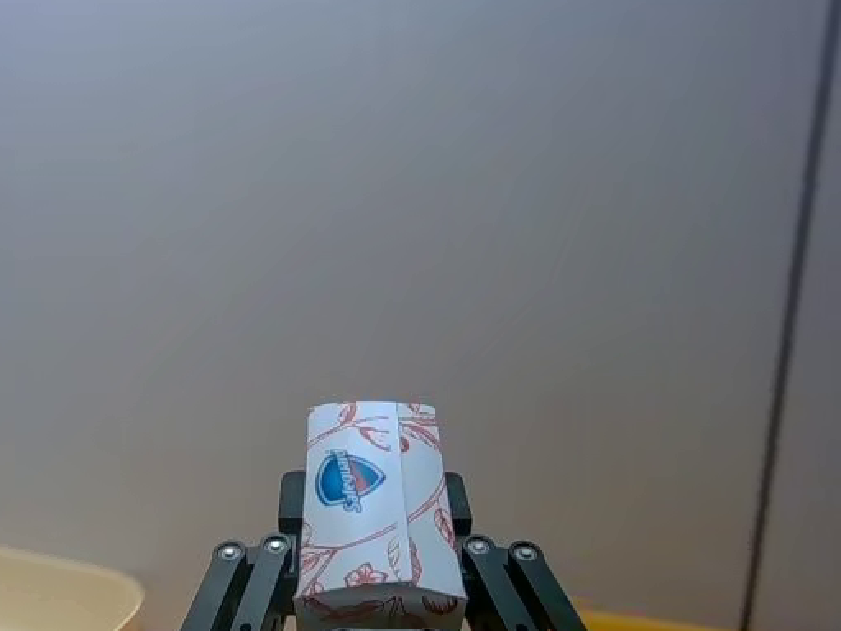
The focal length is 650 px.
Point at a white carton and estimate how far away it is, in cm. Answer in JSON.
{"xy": [380, 556], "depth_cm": 13.8}
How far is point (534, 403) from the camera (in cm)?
38.8
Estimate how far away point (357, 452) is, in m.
0.156
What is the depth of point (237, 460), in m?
0.450
